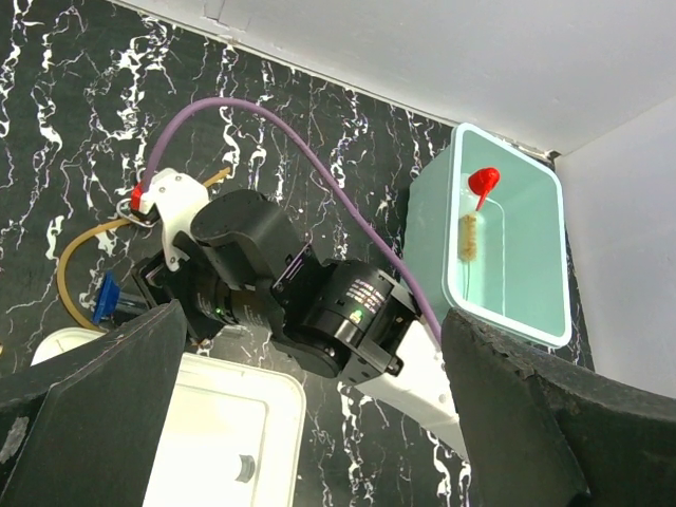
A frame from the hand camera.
Which is closer to the camera if you compare the surface at (x=40, y=243) and the surface at (x=396, y=348)? Answer in JSON.
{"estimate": "surface at (x=396, y=348)"}
By how much does the camera's distance to the surface at (x=333, y=458) exceed its distance to the surface at (x=546, y=466)? Answer in m. Answer in JSON.
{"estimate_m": 0.473}
Compute the norm of the vector from the surface at (x=333, y=458) to the surface at (x=396, y=348). Answer in m. Answer in JSON.
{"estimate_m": 0.307}
Is the gap between the camera and the surface at (x=286, y=391) smaller than 0.3 metres? Answer in JSON.
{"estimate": false}
How much is the distance from the surface at (x=40, y=243) to the surface at (x=286, y=391)? Answer in m. Answer in JSON.
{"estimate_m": 0.322}
Report the depth value at the surface at (x=649, y=294). Answer in m. Answer in JSON.
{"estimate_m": 0.823}
What's the distance from my viewpoint to the surface at (x=551, y=482)? Answer in m. Answer in JSON.
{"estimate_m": 0.081}
Give me the direct distance from the surface at (x=551, y=482) to the surface at (x=649, y=294). Answer in m. Answer in JSON.
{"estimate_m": 0.901}
